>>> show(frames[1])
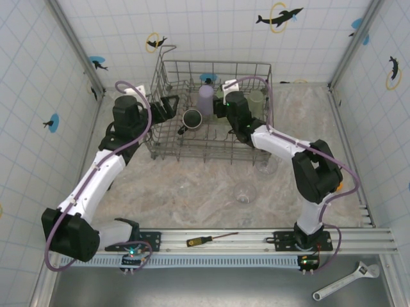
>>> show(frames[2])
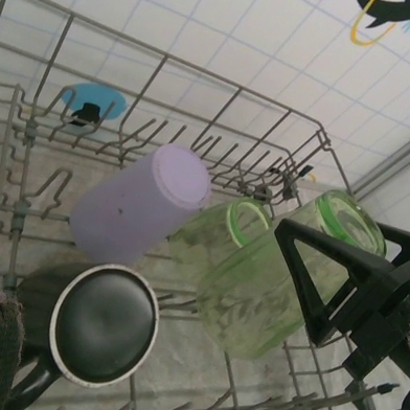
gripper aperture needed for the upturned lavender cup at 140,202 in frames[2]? 2.8 inches
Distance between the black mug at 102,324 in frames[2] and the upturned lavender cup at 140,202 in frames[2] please 3.9 inches
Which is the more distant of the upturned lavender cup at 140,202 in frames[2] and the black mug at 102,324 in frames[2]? the upturned lavender cup
